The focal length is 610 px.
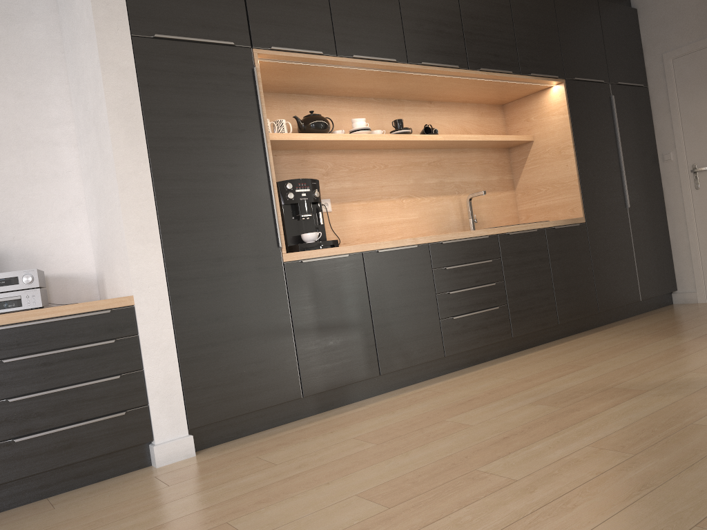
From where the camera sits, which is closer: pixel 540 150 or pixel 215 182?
pixel 215 182

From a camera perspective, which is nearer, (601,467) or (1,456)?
(601,467)

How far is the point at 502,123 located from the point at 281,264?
2805mm

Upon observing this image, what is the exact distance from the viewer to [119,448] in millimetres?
2564

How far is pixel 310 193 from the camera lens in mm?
3344

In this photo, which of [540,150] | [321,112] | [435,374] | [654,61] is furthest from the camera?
[654,61]

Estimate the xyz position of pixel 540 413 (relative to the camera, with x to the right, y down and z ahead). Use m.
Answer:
(0.80, 0.64, 2.62)

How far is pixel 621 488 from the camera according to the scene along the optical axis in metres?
1.76

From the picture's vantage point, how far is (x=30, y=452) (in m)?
2.37

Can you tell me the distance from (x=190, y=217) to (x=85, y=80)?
2.69ft

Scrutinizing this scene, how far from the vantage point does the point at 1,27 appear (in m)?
2.97

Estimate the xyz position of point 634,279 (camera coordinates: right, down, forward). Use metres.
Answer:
(2.26, 0.11, 4.94)

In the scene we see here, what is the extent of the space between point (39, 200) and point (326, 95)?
1.89 meters

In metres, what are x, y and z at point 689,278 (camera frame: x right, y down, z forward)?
(2.87, 0.12, 5.23)

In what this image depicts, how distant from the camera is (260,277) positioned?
3.01 m

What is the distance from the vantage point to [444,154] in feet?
15.2

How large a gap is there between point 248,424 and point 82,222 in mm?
1327

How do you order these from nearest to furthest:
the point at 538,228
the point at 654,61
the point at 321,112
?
1. the point at 321,112
2. the point at 538,228
3. the point at 654,61

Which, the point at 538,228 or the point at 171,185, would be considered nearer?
the point at 171,185

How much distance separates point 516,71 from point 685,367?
2.30 m

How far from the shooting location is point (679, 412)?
2364mm

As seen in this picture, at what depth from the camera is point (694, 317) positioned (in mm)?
4480

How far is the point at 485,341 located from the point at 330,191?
4.54 ft
